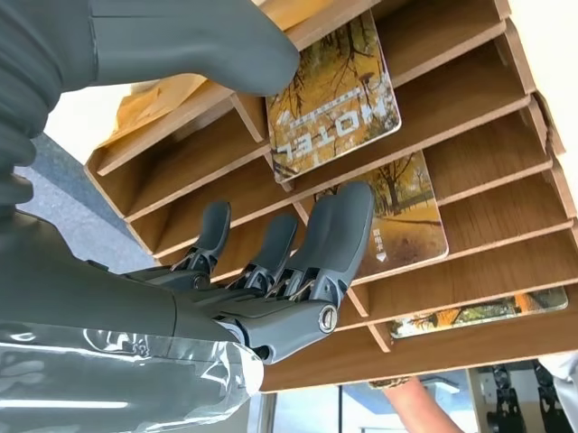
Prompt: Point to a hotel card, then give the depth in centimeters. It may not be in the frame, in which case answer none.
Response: column 330, row 95, 14.1 centimeters

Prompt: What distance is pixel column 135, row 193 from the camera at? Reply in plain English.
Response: That's 20.8 centimeters.

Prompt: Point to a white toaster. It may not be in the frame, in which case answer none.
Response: none

